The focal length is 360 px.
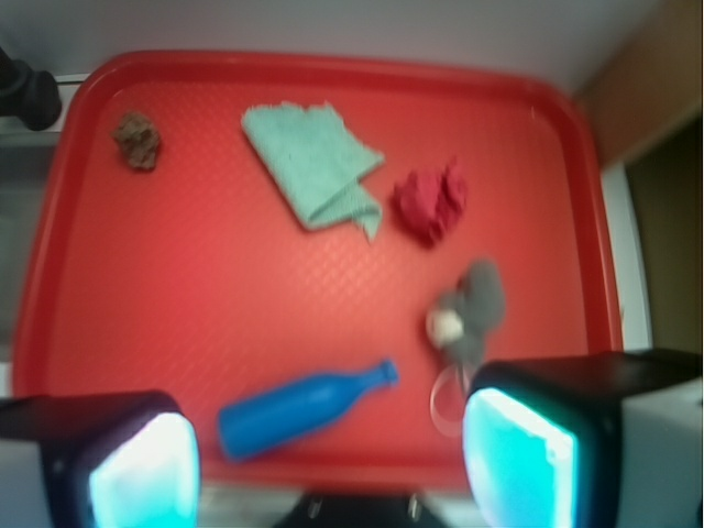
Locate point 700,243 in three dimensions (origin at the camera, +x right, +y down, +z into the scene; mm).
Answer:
(260, -18, 230)

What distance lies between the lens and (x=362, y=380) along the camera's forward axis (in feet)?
0.731

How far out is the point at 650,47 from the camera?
221mm

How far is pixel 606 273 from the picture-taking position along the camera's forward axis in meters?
0.252

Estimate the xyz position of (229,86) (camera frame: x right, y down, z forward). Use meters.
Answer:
(-0.082, -0.144, 0.278)

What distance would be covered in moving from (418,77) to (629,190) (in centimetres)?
20.0

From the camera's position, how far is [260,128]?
10.35 inches

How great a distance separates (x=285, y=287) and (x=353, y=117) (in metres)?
0.141

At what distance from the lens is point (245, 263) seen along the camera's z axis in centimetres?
25.2

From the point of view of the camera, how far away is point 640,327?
0.861 ft

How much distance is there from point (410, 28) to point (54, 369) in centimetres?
34.7

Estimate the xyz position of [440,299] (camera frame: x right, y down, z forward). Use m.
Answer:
(0.067, 0.019, 0.229)

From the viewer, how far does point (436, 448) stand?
233 mm

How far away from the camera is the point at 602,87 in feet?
0.885

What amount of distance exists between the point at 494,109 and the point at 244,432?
0.296m

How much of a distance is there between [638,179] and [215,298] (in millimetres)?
347

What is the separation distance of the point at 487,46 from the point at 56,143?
1.139 feet

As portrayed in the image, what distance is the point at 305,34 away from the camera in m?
0.265
